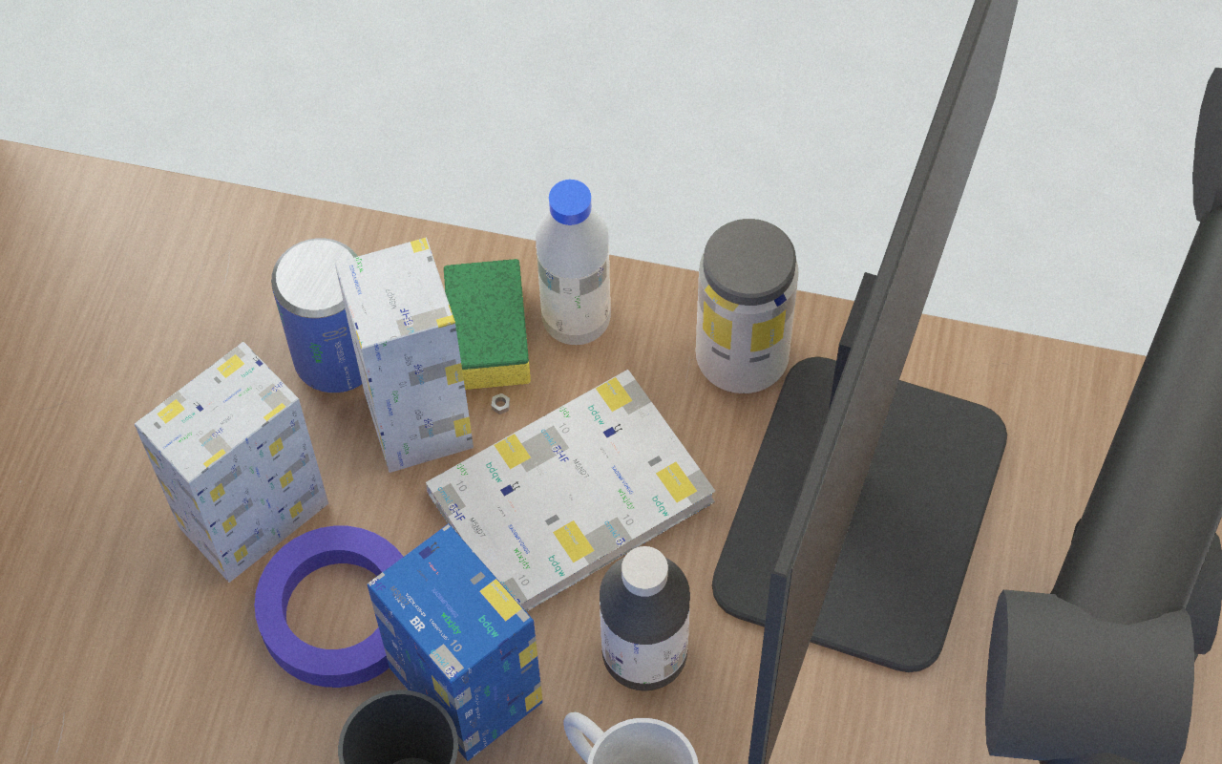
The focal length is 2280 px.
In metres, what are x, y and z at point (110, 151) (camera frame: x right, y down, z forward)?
(-0.595, -0.274, 2.708)

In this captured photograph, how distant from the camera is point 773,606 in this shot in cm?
114.1

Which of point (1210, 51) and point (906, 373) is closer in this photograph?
point (906, 373)

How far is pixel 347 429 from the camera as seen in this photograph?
1.70 m

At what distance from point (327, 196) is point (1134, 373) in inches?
48.11

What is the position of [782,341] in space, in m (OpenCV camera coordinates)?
(0.124, -0.029, 1.656)

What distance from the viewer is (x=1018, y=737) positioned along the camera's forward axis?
1106mm

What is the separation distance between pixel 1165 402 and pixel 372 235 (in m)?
0.80

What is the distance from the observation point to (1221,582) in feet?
4.87

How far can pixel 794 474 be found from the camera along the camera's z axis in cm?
166.7

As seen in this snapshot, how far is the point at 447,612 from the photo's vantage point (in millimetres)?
1465

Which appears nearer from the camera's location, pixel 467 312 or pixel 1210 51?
pixel 467 312

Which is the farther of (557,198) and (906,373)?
(906,373)

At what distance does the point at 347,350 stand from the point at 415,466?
0.332 feet

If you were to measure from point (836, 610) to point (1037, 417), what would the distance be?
8.78 inches

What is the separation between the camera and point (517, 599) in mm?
1613

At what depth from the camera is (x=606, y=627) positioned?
153.4 cm
